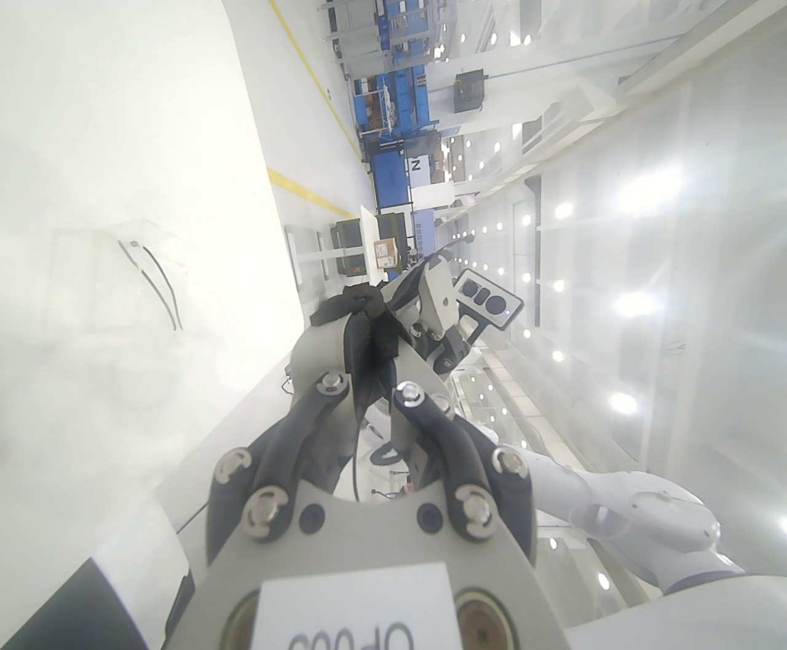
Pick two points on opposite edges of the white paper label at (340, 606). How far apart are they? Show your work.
Actual size ≈ 3.3 cm
Opposite edges: (258, 606), (453, 606)
Apparent size = 453 - 258 = 195 px
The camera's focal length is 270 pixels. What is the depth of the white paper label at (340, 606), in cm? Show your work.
Distance from the camera = focal length · actual size / apparent size = 270 · 3.3 / 195 = 4.6 cm
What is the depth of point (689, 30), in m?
3.166
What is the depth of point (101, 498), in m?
0.210
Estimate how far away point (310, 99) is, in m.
2.947
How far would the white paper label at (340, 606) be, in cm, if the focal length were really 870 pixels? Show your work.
Distance from the camera = focal length · actual size / apparent size = 870 · 3.3 / 195 = 14.7 cm
